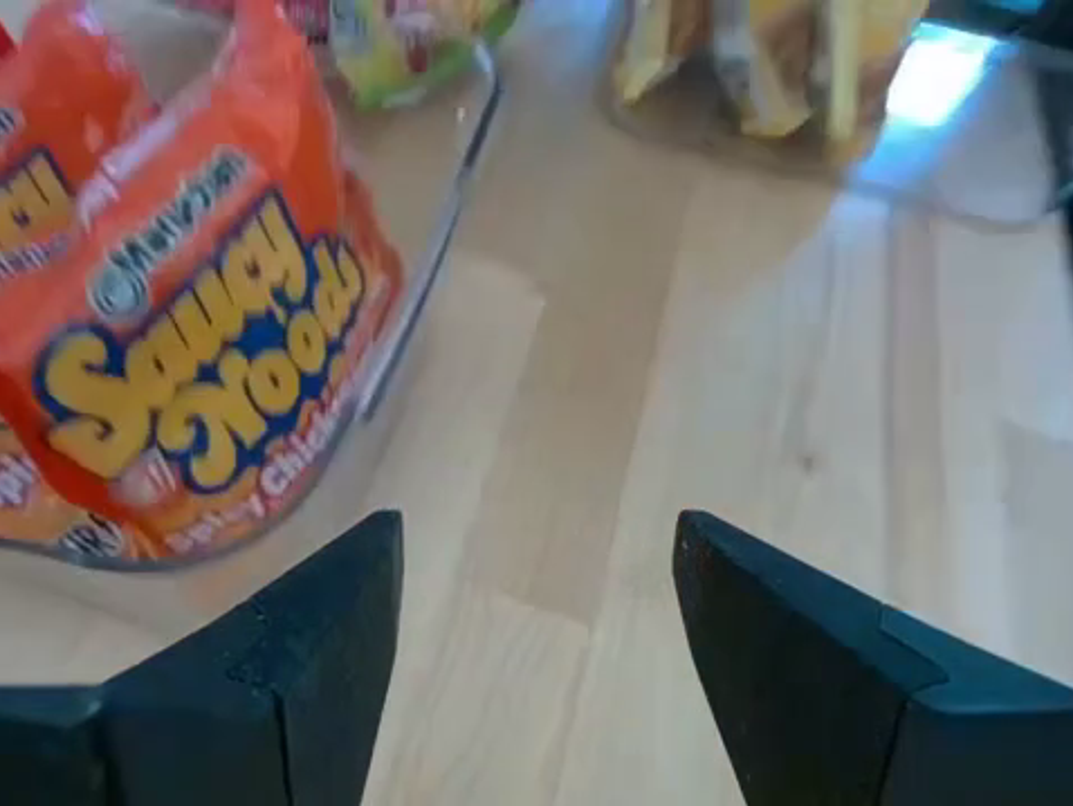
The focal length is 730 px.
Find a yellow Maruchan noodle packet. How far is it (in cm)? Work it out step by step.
Position in the image: (780, 52)
Opposite edges: (717, 69), (809, 69)
Apparent span = 809 - 717 = 92 px
Physical span ≈ 4.0 cm
Depth = focal length · physical span / apparent span = 730 · 4.0 / 92 = 31.7 cm
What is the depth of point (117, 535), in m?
0.169
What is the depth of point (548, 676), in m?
0.228
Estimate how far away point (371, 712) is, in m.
0.086
